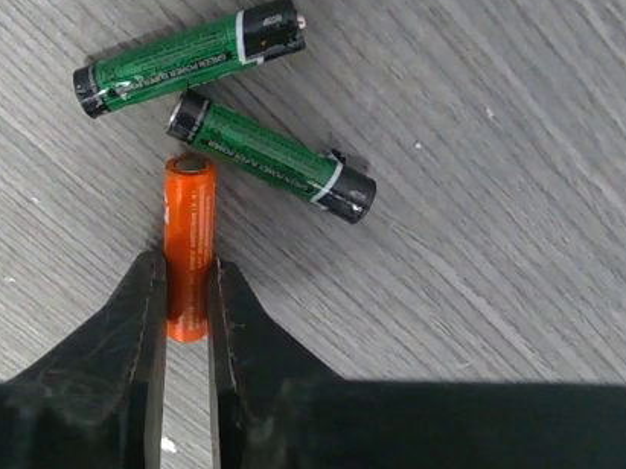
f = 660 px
Question: Looking at this photo, is the surface at (274, 360) farther from the camera than the surface at (313, 296)?
Answer: nope

Question: Looking at this photo, is the surface at (189, 379) farther from the camera than the surface at (514, 67)?
Answer: yep

Question: Looking at this photo, is the surface at (320, 114) farther from the camera than the surface at (188, 431)?
Answer: nope

Question: From the surface at (514, 67), how far is the surface at (313, 296)?
Answer: 65 mm

